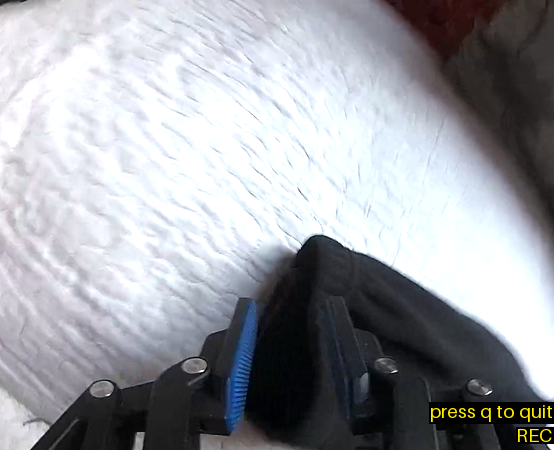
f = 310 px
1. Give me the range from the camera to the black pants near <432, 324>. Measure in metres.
0.208 m
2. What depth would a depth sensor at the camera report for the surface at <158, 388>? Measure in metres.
0.068 m
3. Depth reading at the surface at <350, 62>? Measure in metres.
0.273 m
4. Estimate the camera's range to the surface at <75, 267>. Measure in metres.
0.144 m
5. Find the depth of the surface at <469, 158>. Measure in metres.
0.321 m
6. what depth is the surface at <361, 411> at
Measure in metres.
0.066 m
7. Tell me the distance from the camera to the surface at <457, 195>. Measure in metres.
0.291 m
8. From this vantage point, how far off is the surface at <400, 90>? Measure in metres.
0.294 m
